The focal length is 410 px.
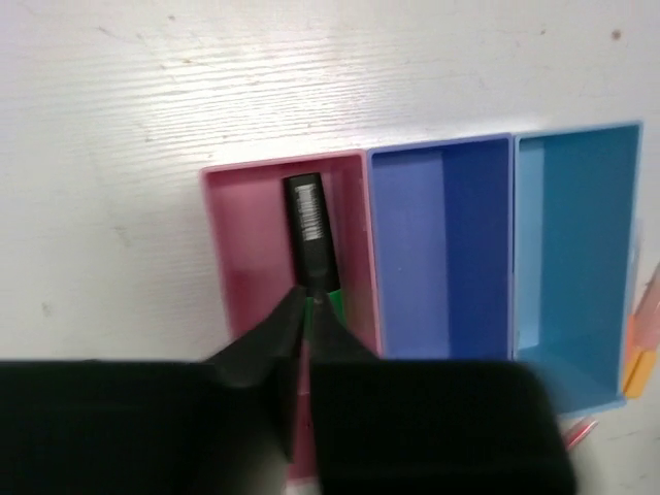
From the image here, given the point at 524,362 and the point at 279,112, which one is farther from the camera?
the point at 524,362

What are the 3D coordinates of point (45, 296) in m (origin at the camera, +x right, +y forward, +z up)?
(-0.165, 0.240, -0.027)

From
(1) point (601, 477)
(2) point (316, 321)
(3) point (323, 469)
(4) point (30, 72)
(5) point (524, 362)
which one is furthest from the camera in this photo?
(1) point (601, 477)

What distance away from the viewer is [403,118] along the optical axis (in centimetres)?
25.6

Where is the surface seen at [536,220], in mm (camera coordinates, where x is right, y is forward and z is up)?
(152, 285, 22)

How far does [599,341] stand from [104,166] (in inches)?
12.50

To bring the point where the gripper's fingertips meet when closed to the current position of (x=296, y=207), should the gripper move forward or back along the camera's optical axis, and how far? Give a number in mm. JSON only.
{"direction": "forward", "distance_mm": 93}

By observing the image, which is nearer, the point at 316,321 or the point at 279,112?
the point at 316,321

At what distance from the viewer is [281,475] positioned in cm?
7.9

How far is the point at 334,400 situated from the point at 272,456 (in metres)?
0.041

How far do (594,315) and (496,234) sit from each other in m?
0.097

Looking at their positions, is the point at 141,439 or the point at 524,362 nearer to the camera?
the point at 141,439

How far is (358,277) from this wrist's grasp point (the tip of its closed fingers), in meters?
0.080

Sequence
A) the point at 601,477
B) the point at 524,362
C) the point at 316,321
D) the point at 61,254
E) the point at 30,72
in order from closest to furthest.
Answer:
the point at 316,321, the point at 30,72, the point at 61,254, the point at 524,362, the point at 601,477

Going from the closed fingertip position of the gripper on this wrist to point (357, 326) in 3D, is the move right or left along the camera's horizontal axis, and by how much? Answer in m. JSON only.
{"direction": "right", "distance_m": 0.026}

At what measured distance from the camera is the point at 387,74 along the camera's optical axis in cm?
24.8

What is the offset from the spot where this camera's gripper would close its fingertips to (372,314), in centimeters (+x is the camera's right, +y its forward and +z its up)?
(3.1, 5.8, -1.5)

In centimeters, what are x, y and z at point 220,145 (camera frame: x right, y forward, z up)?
(-6.0, 24.0, 6.3)

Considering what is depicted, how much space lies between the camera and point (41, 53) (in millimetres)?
213

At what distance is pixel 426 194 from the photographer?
0.871 feet

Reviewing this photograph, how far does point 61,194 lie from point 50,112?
4.5 centimetres

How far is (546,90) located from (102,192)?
289 mm

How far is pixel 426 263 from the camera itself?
277 mm

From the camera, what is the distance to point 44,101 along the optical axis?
218 millimetres

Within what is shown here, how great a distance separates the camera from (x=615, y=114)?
282mm

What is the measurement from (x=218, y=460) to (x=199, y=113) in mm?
225

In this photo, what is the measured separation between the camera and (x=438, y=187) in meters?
0.266
